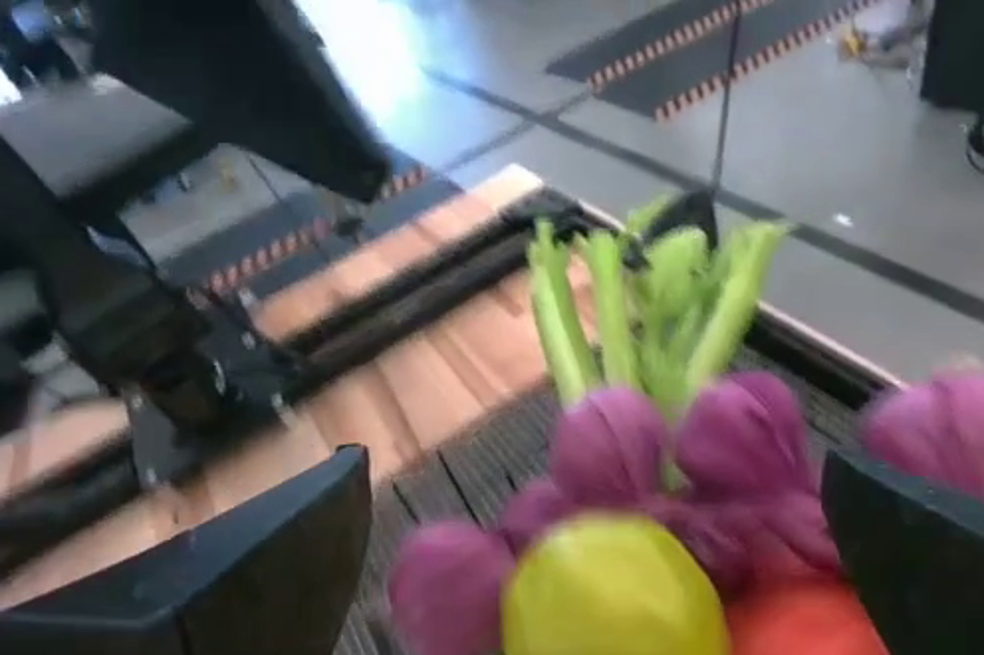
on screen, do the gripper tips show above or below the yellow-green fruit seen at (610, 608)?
above
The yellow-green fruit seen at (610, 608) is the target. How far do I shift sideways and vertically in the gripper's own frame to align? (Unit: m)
0.007 m right, then 0.071 m down
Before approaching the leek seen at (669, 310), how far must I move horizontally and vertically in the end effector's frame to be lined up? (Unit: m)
0.053 m right, then 0.036 m down
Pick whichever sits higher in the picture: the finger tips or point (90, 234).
point (90, 234)
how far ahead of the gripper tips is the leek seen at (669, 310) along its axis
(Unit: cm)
around 22.3 cm
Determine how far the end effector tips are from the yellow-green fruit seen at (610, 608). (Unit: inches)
around 3.3 in
